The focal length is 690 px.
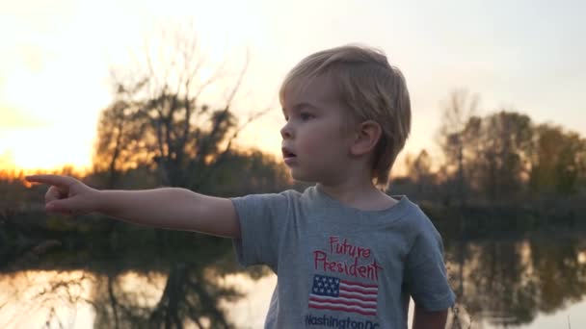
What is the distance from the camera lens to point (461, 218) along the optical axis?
81.0 ft

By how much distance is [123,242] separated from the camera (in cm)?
1548

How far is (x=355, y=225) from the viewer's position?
5.59 feet

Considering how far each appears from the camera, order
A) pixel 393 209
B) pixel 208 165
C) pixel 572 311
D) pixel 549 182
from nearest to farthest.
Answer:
pixel 393 209 < pixel 572 311 < pixel 208 165 < pixel 549 182

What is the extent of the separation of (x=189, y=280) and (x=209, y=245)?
21.6 ft

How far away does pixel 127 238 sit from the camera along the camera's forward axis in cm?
1582

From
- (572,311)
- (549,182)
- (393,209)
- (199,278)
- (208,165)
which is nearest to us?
(393,209)

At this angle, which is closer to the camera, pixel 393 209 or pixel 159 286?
pixel 393 209

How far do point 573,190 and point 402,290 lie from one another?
1631 inches

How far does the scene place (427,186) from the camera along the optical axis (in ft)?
95.0

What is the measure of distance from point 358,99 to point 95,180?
1844cm

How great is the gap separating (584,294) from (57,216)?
9.21m

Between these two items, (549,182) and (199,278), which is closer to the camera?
(199,278)

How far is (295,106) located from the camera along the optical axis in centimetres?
175

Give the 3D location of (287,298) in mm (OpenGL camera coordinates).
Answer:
(-13, -325, -1667)

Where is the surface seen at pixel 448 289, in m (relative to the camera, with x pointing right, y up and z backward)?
(0.41, -0.33, -1.84)

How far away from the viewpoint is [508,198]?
32312 mm

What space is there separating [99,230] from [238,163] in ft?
29.8

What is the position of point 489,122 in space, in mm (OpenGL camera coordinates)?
(10820, 2313, -38031)

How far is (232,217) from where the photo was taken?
66.4 inches

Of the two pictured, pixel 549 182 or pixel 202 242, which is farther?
pixel 549 182

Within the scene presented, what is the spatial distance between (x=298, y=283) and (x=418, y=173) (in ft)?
102

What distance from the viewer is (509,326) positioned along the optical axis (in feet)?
25.3
